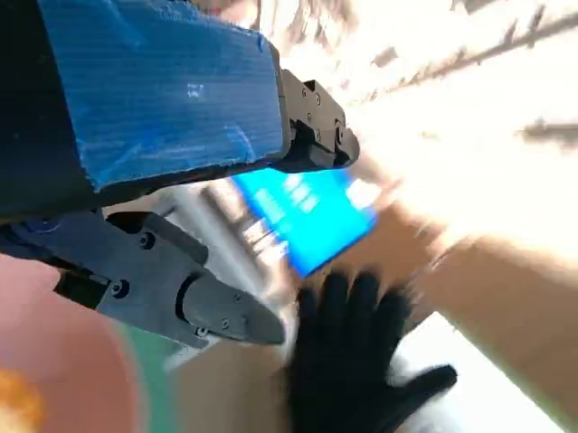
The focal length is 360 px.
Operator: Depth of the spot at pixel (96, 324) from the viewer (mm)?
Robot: It's roughly 303 mm from the lens.
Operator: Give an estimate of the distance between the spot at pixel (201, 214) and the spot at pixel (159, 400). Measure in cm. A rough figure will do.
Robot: My estimate is 72 cm.
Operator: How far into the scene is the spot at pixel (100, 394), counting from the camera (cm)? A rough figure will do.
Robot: The depth is 29 cm.
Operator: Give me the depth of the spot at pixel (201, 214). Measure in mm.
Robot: About 1108 mm.
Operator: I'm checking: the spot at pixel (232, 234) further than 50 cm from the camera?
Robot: yes
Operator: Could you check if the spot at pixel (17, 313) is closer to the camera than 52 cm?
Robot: yes
